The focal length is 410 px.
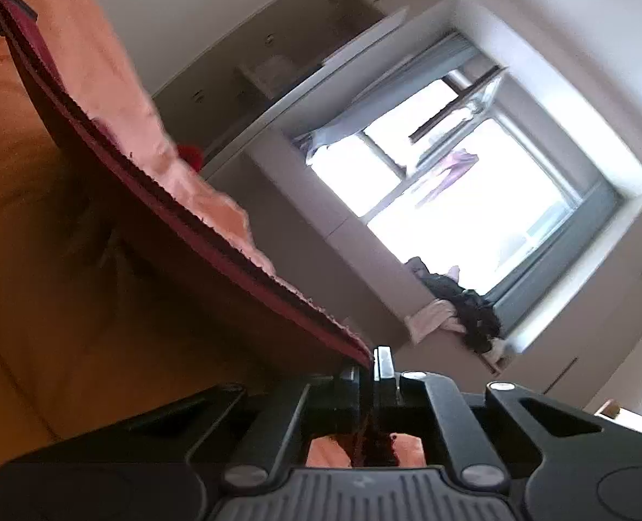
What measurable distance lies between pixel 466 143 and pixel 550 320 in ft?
5.37

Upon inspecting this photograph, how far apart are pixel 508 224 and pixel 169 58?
260.5cm

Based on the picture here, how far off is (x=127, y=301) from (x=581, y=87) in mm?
2712

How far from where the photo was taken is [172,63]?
1916 mm

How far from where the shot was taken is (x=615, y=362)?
1.82 metres

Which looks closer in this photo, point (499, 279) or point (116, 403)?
point (116, 403)

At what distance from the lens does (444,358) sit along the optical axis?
1.91 metres

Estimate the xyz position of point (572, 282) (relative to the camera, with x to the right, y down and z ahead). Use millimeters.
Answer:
(1489, 129, 2070)

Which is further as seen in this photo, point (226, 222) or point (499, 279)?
point (499, 279)

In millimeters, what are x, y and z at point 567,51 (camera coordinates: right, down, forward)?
(1565, -1398, 2022)

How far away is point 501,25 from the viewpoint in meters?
2.12

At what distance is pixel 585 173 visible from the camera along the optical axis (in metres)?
2.44

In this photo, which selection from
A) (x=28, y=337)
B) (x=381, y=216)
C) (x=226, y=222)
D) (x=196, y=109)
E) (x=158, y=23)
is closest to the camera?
(x=28, y=337)

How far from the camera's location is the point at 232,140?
194.6 centimetres

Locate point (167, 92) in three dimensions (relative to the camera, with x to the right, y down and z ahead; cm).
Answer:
(-89.6, -95.2, 205.0)

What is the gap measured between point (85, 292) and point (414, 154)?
2.36 m

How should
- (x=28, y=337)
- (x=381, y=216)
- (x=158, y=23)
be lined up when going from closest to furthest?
(x=28, y=337)
(x=158, y=23)
(x=381, y=216)

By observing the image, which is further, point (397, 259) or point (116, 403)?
point (397, 259)

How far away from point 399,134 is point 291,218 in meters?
1.02

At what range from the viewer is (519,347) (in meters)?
1.98

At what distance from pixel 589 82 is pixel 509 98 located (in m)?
0.66

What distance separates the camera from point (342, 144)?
2793 millimetres

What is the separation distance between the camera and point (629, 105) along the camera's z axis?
1883mm
